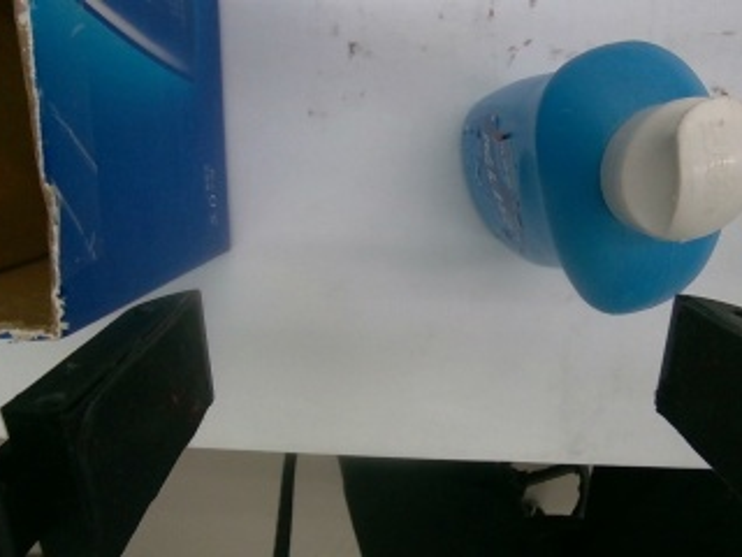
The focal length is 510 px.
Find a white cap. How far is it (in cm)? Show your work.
Location: (680, 168)
Endpoints: (680, 100), (680, 240)
Size in the image = 240 - 100 = 140 px
True size ≈ 3.1 cm
Distance = focal length · true size / size in the image = 510 · 3.1 / 140 = 11.3 cm
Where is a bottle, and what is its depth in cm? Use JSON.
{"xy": [613, 158], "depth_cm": 12.3}
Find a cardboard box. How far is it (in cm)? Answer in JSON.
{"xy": [59, 158], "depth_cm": 14.2}
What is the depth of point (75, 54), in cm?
14.8
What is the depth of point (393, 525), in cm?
45.8
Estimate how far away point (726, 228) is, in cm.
30.8
